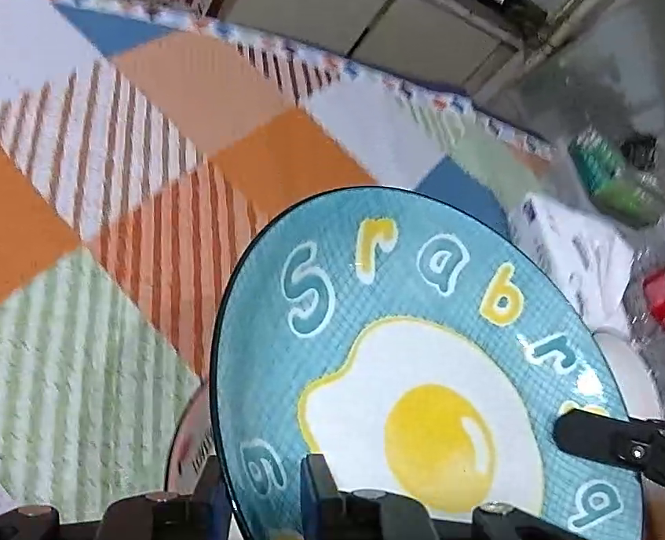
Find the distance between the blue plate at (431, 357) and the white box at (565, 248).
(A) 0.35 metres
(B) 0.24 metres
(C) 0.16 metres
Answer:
A
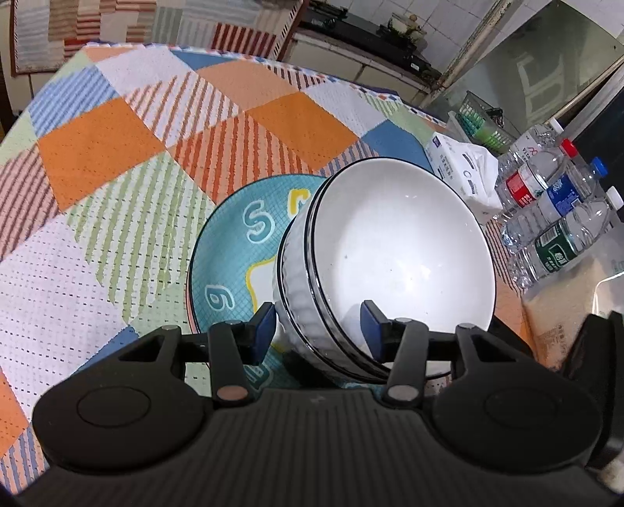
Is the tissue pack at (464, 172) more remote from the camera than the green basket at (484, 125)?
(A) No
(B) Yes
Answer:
A
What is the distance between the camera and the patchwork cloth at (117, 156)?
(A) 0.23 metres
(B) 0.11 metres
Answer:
A
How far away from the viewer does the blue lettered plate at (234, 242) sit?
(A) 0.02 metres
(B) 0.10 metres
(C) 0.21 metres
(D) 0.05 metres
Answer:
C
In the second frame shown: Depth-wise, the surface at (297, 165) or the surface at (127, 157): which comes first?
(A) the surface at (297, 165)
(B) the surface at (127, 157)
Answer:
B
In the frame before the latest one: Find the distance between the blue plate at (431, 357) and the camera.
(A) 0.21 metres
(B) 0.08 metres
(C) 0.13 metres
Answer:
A
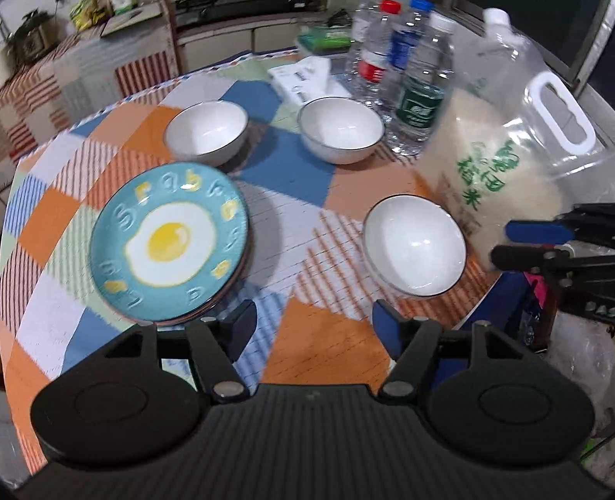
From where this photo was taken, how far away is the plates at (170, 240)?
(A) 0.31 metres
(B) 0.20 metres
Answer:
A
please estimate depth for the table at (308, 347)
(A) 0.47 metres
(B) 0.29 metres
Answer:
B
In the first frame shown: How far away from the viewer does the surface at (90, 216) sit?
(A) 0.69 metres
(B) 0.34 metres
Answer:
B
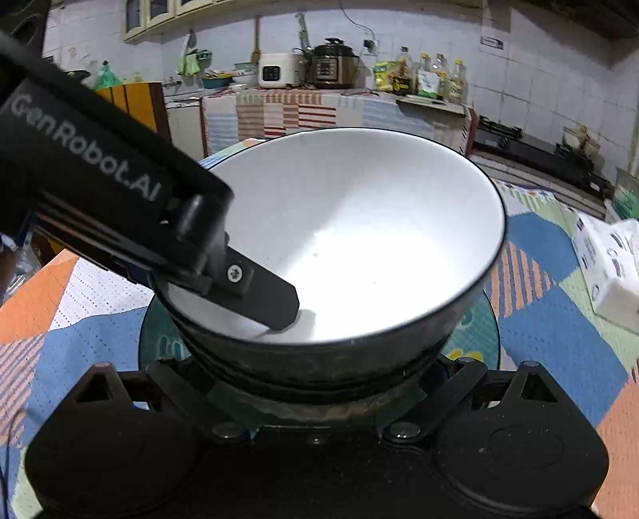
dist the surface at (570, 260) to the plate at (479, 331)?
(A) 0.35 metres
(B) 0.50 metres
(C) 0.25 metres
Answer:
C
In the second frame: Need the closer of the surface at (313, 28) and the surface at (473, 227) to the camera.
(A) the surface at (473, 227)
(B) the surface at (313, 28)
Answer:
A
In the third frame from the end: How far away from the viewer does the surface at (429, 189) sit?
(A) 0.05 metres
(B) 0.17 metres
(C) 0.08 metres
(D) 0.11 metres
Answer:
B
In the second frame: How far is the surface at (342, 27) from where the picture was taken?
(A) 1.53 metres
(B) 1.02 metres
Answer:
B
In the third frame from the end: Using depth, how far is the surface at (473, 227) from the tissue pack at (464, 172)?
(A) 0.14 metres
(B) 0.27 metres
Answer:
B
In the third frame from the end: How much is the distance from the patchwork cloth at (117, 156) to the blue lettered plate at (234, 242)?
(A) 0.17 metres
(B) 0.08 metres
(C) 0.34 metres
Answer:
A
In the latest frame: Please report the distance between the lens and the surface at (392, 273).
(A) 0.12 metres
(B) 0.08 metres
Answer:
A
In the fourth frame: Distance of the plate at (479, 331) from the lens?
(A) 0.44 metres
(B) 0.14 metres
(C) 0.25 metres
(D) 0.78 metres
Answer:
B
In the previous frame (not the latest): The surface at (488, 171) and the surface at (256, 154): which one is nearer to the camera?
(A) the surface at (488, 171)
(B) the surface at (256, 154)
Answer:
A
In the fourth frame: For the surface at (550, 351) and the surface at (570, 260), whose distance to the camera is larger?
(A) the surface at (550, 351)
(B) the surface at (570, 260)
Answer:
B
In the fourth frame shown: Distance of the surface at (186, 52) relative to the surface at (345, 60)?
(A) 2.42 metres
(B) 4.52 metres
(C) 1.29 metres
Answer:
C
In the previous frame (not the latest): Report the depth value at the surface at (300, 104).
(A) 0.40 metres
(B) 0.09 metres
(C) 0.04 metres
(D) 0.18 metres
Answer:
A
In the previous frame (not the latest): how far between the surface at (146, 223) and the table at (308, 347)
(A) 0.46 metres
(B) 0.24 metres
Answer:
B
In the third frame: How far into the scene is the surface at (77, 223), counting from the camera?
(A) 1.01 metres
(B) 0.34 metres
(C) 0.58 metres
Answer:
B
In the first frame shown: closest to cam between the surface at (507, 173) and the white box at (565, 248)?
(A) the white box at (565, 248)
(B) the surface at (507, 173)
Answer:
A
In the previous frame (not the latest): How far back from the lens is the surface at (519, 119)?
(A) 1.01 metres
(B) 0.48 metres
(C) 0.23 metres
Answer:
C
